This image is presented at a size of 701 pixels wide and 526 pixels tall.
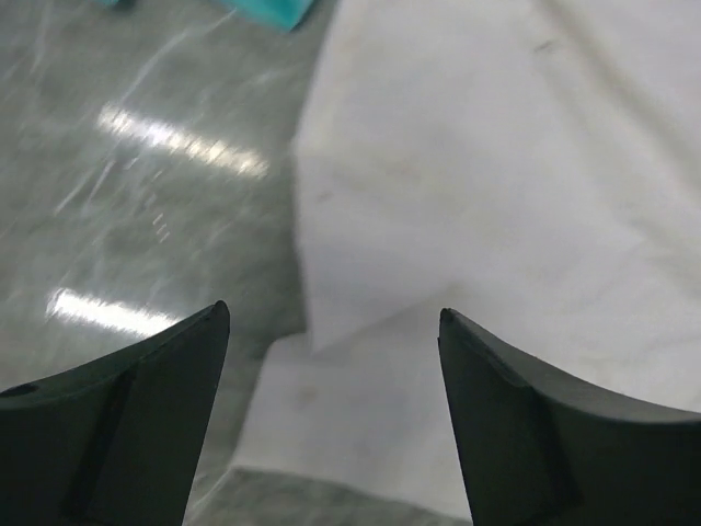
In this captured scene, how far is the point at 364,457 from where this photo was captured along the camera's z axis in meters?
0.235

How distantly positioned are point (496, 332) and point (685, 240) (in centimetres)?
13.9

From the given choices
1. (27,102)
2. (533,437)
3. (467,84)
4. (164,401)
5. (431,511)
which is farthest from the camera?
(431,511)

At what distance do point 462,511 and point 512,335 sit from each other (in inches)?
4.30

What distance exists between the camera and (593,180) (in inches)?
9.71

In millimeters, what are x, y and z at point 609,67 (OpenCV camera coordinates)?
(149, -113, 242)

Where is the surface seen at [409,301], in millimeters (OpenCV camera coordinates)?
(32, 19, 230)

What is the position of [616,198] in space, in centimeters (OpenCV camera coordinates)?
(15.8, -4.0, 25.1)

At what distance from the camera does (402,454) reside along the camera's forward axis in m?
0.240

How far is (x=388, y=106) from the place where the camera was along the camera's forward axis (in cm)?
21.3

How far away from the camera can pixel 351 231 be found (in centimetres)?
21.8

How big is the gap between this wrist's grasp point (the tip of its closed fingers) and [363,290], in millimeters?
75

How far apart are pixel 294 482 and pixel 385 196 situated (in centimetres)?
15.8

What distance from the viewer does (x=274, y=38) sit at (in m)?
0.200

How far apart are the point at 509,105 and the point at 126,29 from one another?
0.190 m

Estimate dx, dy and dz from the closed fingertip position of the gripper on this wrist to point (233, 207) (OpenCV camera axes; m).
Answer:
(-0.049, -0.045, 0.055)

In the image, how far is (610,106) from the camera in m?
0.245

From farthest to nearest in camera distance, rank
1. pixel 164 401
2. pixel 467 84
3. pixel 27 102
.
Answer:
pixel 467 84 → pixel 27 102 → pixel 164 401

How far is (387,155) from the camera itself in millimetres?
217

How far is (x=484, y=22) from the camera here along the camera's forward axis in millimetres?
222

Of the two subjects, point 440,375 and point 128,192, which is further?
point 440,375

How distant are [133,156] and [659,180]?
0.963 feet

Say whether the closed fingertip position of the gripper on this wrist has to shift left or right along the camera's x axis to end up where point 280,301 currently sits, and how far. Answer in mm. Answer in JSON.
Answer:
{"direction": "left", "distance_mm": 28}

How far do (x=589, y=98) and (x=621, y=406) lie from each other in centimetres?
22.9

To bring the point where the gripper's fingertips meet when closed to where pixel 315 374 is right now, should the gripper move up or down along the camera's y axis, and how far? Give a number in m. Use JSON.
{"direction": "down", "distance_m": 0.039}

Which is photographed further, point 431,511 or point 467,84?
point 431,511
